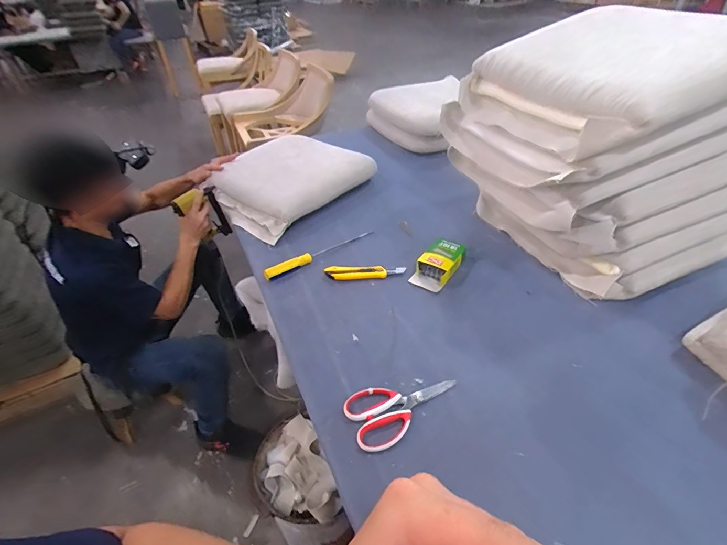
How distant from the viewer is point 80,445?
1.614m

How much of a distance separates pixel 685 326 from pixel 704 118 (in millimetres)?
387

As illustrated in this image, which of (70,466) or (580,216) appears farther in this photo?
(70,466)

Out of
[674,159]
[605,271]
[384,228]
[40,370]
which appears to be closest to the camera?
[674,159]

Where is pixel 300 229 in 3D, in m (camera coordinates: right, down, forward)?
(-0.168, -0.116, 1.008)

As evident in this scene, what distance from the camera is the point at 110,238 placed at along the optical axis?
1.281 meters

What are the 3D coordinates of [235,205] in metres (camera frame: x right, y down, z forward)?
(-0.388, -0.204, 1.142)

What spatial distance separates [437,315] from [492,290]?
15.6cm

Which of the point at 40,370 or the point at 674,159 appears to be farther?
the point at 40,370

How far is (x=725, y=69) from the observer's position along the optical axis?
55.9 centimetres

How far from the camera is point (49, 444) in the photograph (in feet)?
5.247

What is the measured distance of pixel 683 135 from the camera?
628mm

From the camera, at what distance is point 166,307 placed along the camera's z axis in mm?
1236

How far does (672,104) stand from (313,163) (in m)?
0.938

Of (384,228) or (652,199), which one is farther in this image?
(384,228)

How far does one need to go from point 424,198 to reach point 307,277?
463mm

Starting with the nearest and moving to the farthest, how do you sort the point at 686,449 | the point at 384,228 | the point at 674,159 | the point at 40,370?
the point at 686,449
the point at 674,159
the point at 384,228
the point at 40,370

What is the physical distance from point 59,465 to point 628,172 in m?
2.204

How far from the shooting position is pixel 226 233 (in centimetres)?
133.7

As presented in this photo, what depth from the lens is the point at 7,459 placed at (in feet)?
5.136

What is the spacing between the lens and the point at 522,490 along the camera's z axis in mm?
534

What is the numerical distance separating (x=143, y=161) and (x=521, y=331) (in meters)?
1.082

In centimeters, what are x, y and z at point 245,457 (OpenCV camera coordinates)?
(-43.9, 68.6, 139.3)
